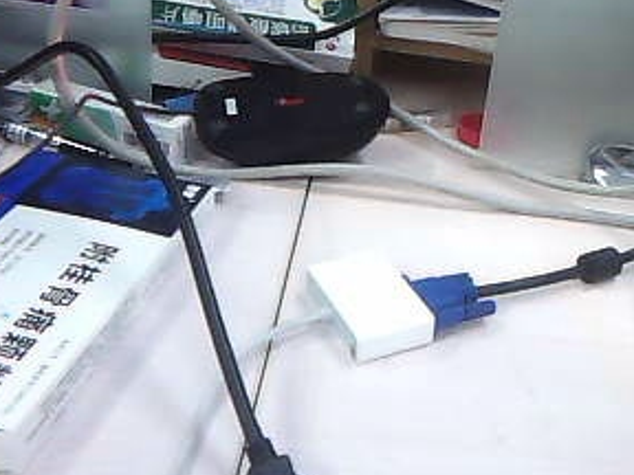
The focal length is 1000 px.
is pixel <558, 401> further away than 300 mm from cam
yep
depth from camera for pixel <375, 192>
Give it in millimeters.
572 mm
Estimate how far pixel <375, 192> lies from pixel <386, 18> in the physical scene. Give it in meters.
0.12 m
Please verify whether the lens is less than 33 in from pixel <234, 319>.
yep
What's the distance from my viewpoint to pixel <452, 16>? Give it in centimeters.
61 cm
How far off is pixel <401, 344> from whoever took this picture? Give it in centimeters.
45 cm
